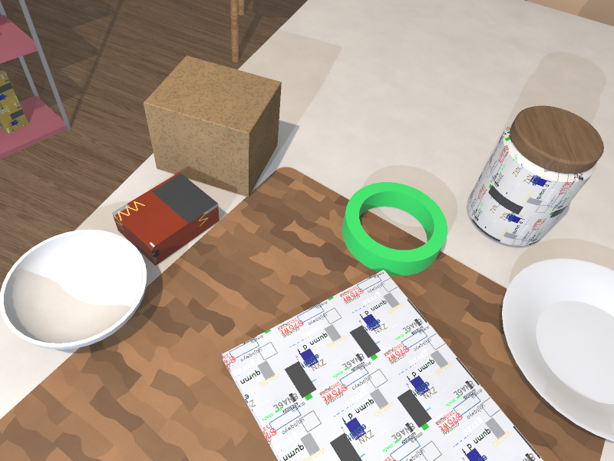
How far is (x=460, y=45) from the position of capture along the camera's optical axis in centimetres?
75.0

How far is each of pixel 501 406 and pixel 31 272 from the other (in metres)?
0.41

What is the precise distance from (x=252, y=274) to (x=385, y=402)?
16.5cm

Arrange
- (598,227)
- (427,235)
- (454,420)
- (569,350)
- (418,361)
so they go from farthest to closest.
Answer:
(598,227), (427,235), (569,350), (418,361), (454,420)

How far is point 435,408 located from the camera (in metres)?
0.38

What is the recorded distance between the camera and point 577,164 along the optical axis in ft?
1.35

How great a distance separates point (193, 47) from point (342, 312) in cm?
187.2

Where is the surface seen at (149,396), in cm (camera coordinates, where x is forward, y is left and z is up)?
(37.3, 12.3, -12.9)

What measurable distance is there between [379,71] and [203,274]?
16.08 inches

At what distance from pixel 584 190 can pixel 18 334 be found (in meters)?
0.60

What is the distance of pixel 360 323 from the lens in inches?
16.47

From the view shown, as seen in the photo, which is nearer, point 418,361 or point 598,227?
point 418,361

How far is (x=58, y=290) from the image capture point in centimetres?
41.7

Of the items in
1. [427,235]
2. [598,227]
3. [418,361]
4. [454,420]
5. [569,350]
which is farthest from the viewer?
[598,227]

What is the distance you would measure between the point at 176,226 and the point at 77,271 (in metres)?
0.10

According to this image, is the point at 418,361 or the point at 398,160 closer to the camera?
the point at 418,361

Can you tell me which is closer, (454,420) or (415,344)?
(454,420)

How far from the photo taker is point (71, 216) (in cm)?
141.4

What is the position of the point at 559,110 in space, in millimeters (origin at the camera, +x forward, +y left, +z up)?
(457, -241, 114)

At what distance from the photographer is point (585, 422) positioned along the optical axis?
1.227ft

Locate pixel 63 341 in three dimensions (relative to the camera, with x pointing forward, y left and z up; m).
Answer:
(0.382, 0.194, -0.088)

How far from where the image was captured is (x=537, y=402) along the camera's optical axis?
401 millimetres

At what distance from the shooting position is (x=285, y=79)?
64.9cm
